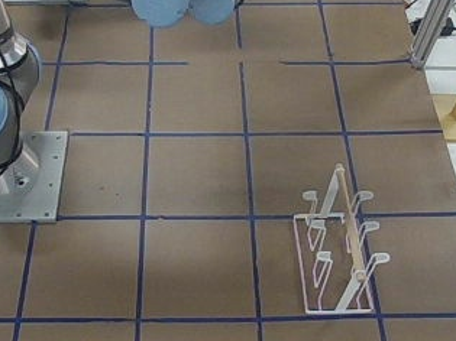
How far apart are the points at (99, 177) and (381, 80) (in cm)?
77.4
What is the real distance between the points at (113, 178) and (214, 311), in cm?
40.1
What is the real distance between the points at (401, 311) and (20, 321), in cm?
76.2
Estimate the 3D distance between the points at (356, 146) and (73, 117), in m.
0.697
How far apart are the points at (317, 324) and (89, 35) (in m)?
1.004
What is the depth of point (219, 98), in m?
1.355
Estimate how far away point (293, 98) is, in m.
1.351
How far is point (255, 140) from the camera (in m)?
1.286
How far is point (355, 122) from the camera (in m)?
1.309
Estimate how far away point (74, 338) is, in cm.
104.4
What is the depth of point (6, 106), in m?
1.046
